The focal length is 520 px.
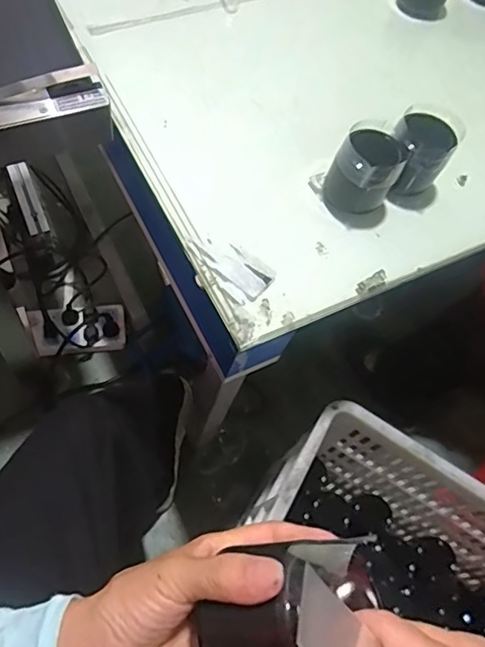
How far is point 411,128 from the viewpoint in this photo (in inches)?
22.07

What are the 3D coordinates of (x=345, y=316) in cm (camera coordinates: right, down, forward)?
(21.4, -1.9, 113.7)

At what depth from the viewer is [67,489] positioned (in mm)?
523

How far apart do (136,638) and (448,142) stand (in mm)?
516

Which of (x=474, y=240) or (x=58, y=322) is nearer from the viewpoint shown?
(x=474, y=240)

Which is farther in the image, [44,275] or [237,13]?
[44,275]

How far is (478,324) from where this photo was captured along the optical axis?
35.50 inches

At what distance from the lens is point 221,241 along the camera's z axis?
0.540 m

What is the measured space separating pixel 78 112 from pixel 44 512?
39.5 cm

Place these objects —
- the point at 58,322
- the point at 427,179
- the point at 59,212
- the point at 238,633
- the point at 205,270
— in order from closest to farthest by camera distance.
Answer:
the point at 238,633 → the point at 205,270 → the point at 427,179 → the point at 58,322 → the point at 59,212

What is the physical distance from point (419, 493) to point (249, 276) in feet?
1.645

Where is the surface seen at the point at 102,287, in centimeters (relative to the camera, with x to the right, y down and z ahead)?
(-30.4, -7.8, 109.9)

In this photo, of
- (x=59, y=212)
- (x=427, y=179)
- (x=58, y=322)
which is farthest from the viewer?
(x=59, y=212)

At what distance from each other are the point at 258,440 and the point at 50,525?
0.581 meters

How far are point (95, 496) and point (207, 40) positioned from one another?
576 millimetres

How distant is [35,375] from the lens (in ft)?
3.314

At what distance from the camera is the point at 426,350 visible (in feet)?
3.187

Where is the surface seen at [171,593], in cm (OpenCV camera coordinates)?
(-3.4, 12.3, 24.5)

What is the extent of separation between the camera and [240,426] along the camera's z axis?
3.459 feet

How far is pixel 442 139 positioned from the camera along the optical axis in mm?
549

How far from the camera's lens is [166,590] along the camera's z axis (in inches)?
9.65

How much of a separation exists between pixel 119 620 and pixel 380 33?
785 millimetres

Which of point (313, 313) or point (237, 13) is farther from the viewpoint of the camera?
point (237, 13)
